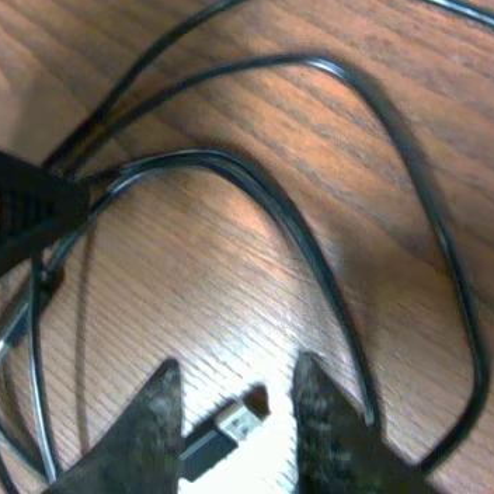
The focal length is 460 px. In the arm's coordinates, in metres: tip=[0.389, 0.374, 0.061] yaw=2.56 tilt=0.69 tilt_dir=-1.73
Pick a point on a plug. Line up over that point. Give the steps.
Plug: at (232, 421)
Spot straight below the gripper: (287, 375)
Error right in the picture ≈ -0.020 m
Error up in the picture ≈ -0.015 m
Picture right, in the arm's axes = (cos(yaw), sin(yaw)) = (cos(2.56), sin(2.56)) = (-0.836, 0.549)
Picture up, in the arm's axes = (-sin(yaw), cos(yaw)) = (-0.549, -0.836)
Move = error right · picture right + error up · picture up = -0.020 · (-0.836, 0.549) + (-0.015) · (-0.549, -0.836) = (0.025, 0.002) m
Goal = tip + move = (0.389, 0.374) + (0.025, 0.002) = (0.414, 0.376) m
Length of the move = √(0.025² + 0.002²) = 0.025 m
Lined up already (within 0.02 m)? 0.025 ≥ 0.02, so no
